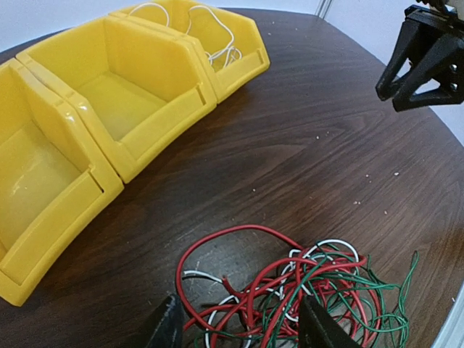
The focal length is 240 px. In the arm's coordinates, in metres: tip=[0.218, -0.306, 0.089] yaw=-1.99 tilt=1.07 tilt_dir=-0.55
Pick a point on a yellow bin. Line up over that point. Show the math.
Yellow bin: pixel (135, 83)
Where the gripper would land: (217, 317)
Offset right in the picture ≈ -0.115 m
Offset up in the picture ≈ 0.233 m
Picture right, in the arm's axes = (cos(yaw), sin(yaw)) = (cos(-1.99), sin(-1.99)) = (-0.407, -0.913)
Picture up, in the arm's axes = (-sin(yaw), cos(yaw)) = (0.913, -0.407)
Move = offset right × picture right + offset up × picture up = -0.115 × (-0.407, -0.913) + 0.233 × (0.913, -0.407) = (0.260, 0.010) m
Target = tip + move = (0.218, -0.306) + (0.260, 0.010) = (0.478, -0.296) m
Length of the move = √(0.260² + 0.010²) = 0.260 m
Already lined up (within 0.02 m)? 0.260 ≥ 0.02, so no
